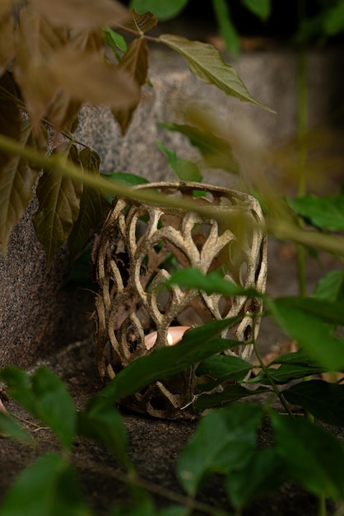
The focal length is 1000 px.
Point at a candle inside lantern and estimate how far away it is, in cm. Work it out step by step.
Position in the image: (170, 336)
Edge pixels: (145, 342), (189, 328)
Size in pixels = sqrt((189 - 145)**2 + (342 - 328)**2) = 46 px
Physical size ~ 2.9 cm
Depth = focal length * physical size / size in pixels = 1000 * 2.9 / 46 = 63.0 cm
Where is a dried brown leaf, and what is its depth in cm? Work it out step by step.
Position in the image: (57, 204)
Edge pixels: (47, 267), (68, 143)
Size in pixels = sqrt((68 - 47)**2 + (267 - 143)**2) = 126 px
Physical size ~ 7.0 cm
Depth = focal length * physical size / size in pixels = 1000 * 7.0 / 126 = 55.6 cm
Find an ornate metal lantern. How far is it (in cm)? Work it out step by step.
Position in the image: (174, 307)
Edge pixels: (123, 403), (219, 187)
Size in pixels = sqrt((219 - 123)**2 + (403 - 187)**2) = 236 px
Physical size ~ 14.0 cm
Depth = focal length * physical size / size in pixels = 1000 * 14.0 / 236 = 59.3 cm
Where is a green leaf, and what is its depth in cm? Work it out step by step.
Position in the image: (171, 358)
Edge pixels: (99, 395), (240, 319)
Size in pixels = sqrt((240 - 99)**2 + (395 - 319)**2) = 160 px
Physical size ~ 7.6 cm
Depth = focal length * physical size / size in pixels = 1000 * 7.6 / 160 = 47.5 cm
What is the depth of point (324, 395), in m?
0.53
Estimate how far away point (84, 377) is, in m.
0.68
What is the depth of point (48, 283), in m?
0.66
